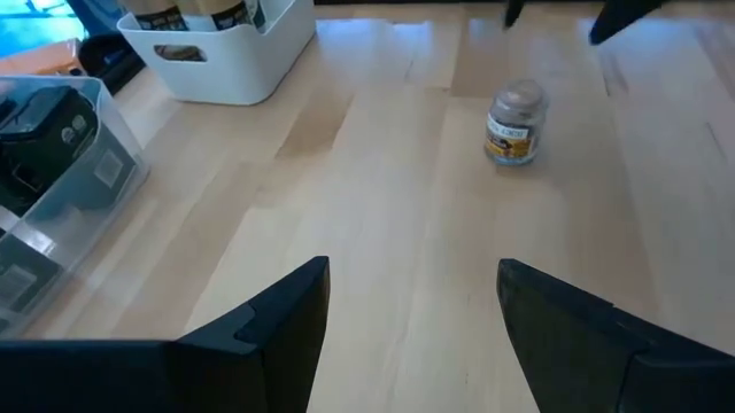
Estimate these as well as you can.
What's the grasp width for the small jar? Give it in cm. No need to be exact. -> 4
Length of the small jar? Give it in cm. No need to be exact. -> 6
